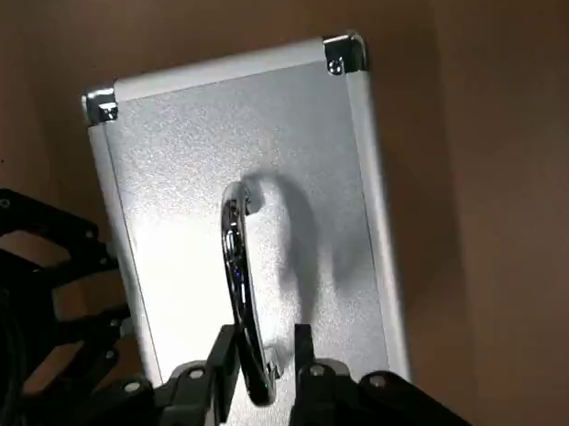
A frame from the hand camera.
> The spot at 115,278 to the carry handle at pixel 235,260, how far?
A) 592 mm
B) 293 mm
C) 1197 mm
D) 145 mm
B
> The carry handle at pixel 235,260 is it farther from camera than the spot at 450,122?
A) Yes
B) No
B
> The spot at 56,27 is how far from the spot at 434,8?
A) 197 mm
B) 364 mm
B
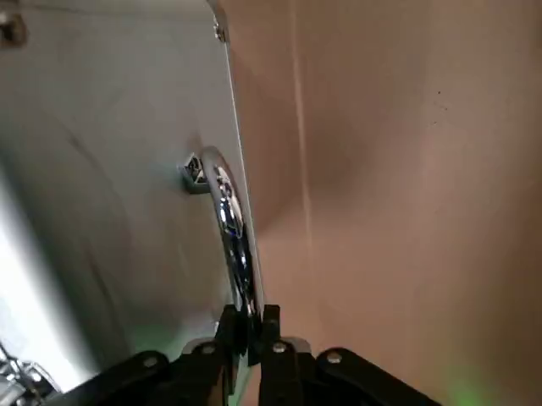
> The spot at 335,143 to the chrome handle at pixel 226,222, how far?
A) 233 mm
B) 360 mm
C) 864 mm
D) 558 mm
A
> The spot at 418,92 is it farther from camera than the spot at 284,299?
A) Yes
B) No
B
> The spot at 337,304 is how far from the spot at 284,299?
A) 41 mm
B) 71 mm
B
